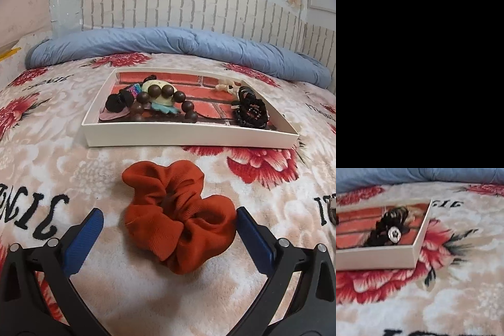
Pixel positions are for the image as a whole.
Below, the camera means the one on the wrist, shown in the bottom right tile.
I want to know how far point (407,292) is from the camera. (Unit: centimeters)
Close to 23.2 centimeters.

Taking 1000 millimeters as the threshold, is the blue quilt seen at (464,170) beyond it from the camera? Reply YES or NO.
NO

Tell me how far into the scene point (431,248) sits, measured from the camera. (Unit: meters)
Looks like 0.318 meters.

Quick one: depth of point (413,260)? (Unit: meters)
The depth is 0.264 meters.

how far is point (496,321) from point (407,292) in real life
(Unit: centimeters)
I'd say 10.9 centimeters.

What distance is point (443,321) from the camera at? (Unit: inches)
It's about 7.2 inches away.

